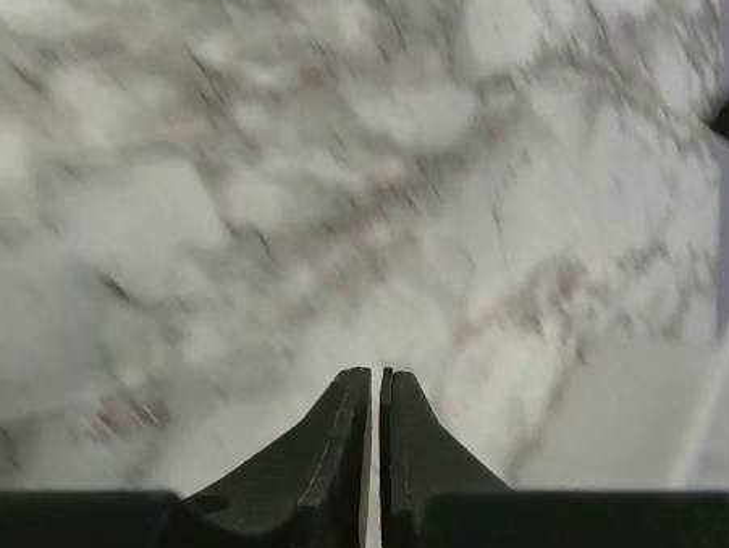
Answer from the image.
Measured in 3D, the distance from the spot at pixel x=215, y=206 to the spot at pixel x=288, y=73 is 5.0 cm.
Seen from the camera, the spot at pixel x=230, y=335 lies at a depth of 18.9 cm.
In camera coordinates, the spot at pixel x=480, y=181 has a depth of 28.2 cm.
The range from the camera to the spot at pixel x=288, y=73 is 20.1 cm.
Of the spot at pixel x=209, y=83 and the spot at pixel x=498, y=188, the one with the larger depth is the spot at pixel x=498, y=188.
